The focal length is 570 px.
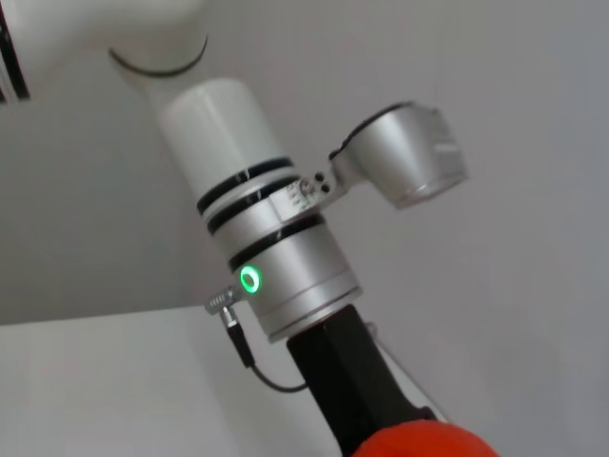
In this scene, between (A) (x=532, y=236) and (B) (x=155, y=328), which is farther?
(B) (x=155, y=328)

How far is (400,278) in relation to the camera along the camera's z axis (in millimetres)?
700

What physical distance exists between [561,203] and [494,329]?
6.08 inches

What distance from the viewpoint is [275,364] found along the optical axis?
702 millimetres

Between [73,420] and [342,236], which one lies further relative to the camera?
[342,236]

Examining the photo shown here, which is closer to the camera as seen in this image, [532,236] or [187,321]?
[532,236]

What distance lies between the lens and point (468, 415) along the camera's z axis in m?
0.636

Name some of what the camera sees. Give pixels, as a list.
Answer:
- orange (422, 443)

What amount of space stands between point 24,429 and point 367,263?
42.4 centimetres

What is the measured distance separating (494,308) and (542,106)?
0.205 metres

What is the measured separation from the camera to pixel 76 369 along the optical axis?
0.639 meters

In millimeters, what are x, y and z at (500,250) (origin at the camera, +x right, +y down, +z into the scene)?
(185, 21, 566)

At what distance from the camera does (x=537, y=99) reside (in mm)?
504

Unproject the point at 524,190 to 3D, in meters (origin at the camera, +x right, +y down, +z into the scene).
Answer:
(0.196, -0.036, 0.531)

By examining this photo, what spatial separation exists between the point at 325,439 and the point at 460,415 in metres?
0.160

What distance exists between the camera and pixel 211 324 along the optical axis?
76.5cm

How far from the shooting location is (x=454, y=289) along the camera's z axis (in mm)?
627

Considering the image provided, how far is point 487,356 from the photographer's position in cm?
60.3
